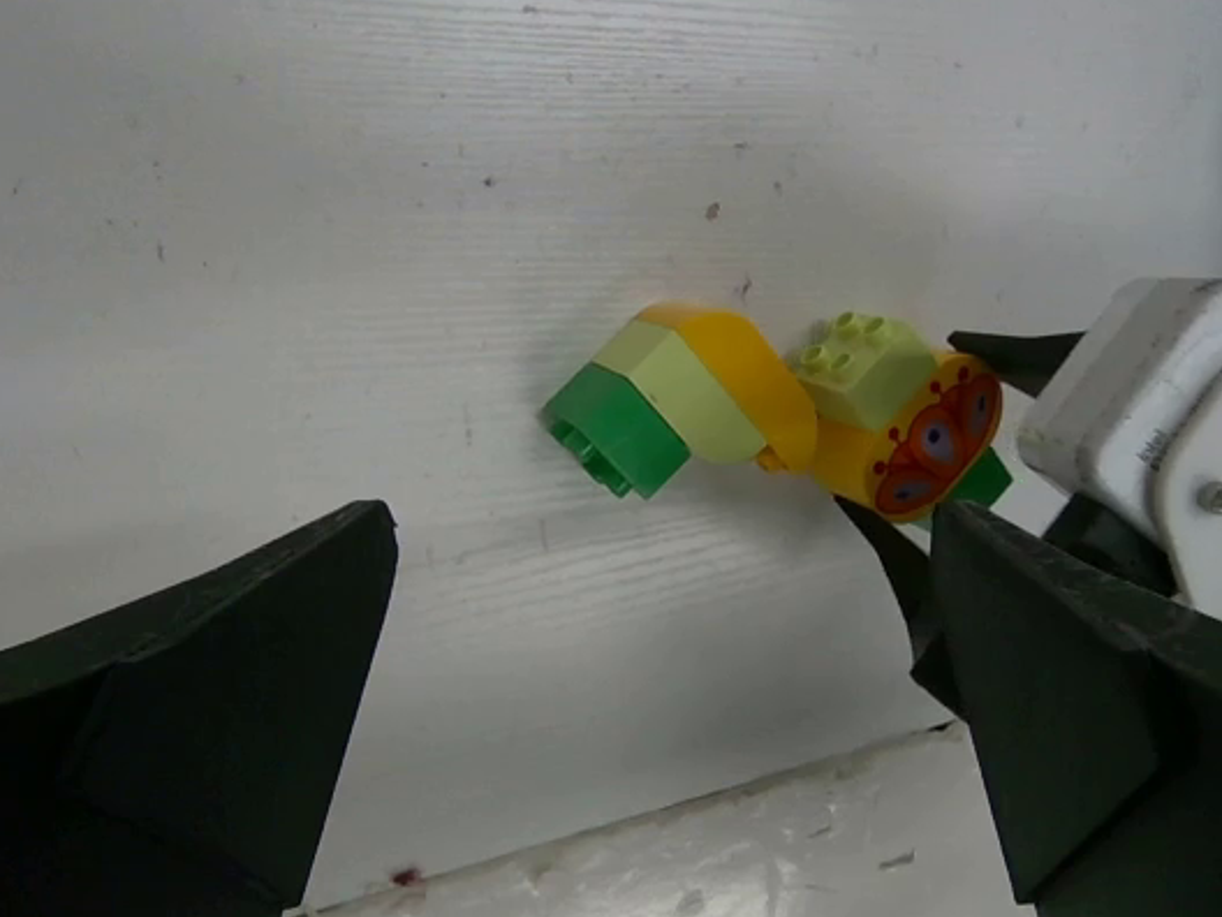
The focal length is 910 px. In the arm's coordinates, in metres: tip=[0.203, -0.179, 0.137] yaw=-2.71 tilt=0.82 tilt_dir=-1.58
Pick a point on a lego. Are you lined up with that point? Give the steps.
Lego: pixel (866, 364)
Going straight down, the gripper lands at: (485, 412)
Gap right in the picture ≈ 0.111 m
Gap up in the picture ≈ 0.011 m
Picture right, in the arm's axes = (cos(yaw), sin(yaw)) = (cos(-2.71), sin(-2.71)) = (-0.908, -0.418)
Picture up, in the arm's axes = (-sin(yaw), cos(yaw)) = (0.418, -0.908)
Move = gap right * picture right + gap up * picture up = 0.111 * (-0.908, -0.418) + 0.011 * (0.418, -0.908) = (-0.096, -0.056) m
Target = tip + move = (0.203, -0.179) + (-0.096, -0.056) = (0.107, -0.235) m
Distance to move = sqrt((-0.096)^2 + (-0.056)^2) = 0.111 m
Lined up (within 0.02 m)? 0.111 >= 0.02, so no
